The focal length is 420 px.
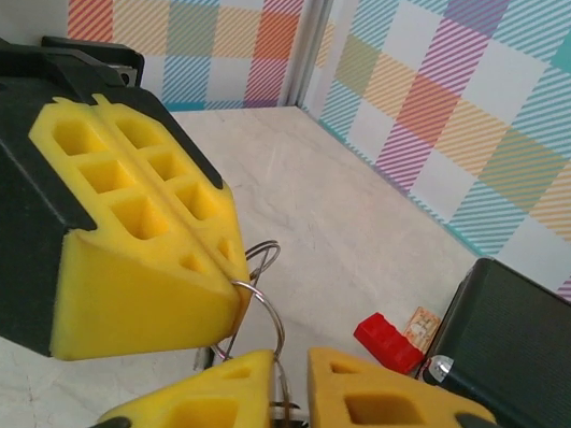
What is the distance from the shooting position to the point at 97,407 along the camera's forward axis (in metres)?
0.32

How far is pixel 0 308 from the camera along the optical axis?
97 millimetres

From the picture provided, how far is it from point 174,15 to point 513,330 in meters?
0.65

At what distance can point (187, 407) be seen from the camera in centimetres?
7.1

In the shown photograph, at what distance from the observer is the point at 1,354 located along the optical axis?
329 millimetres

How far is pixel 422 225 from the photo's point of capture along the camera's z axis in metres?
0.63

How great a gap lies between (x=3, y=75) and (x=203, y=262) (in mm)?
68

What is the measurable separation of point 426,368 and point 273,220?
0.26 meters

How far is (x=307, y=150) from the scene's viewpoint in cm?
73.1

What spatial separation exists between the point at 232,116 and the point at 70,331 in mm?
701

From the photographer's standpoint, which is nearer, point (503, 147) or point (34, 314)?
point (34, 314)

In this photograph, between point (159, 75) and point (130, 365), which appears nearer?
point (130, 365)

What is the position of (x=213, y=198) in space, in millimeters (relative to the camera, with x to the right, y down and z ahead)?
(-19, -4, 111)

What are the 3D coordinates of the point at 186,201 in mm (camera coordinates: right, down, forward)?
(-26, -3, 109)

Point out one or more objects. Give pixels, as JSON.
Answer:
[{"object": "keyring", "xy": [276, 319]}]

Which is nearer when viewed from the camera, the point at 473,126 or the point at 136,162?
the point at 136,162

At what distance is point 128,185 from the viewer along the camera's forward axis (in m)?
0.10

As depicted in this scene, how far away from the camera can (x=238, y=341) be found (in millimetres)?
396
